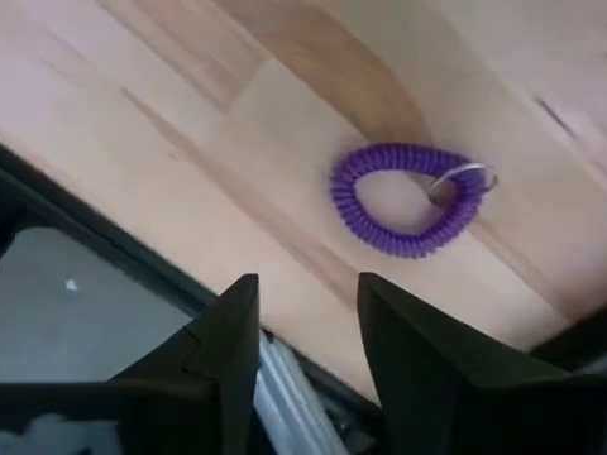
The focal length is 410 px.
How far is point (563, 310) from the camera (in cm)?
17.2
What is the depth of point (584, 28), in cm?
12.4
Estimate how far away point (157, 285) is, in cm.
18.5
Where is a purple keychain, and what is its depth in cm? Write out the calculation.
Pixel: (406, 201)
Edge pixels: (331, 181), (473, 217)
Size in pixels = √((473 - 331)² + (217 - 181)²) = 146 px
Physical size ≈ 5.3 cm
Depth = focal length · physical size / size in pixels = 410 · 5.3 / 146 = 14.9 cm
